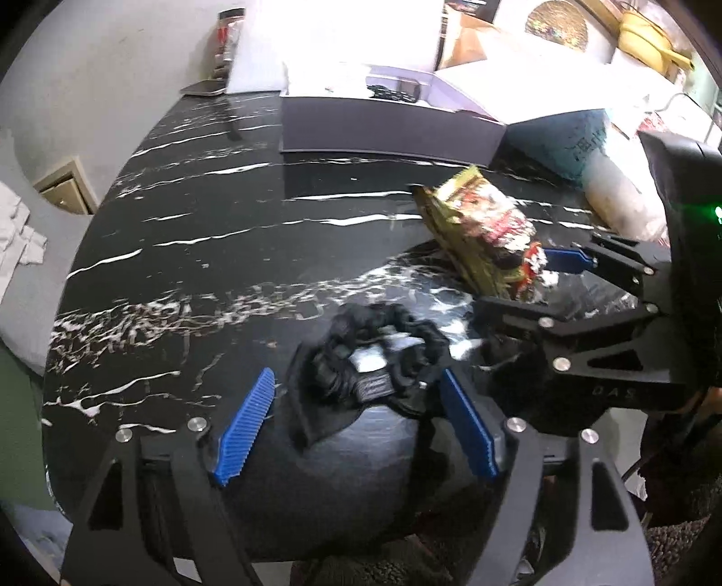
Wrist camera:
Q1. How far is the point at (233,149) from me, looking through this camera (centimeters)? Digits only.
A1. 23.4

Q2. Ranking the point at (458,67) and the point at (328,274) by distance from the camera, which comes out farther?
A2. point at (458,67)

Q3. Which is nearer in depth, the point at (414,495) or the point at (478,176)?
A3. point at (414,495)

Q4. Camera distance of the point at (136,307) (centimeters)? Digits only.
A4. 13.0

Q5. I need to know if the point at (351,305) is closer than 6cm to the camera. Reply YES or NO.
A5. NO.

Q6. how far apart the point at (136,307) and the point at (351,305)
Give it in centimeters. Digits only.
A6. 13.4

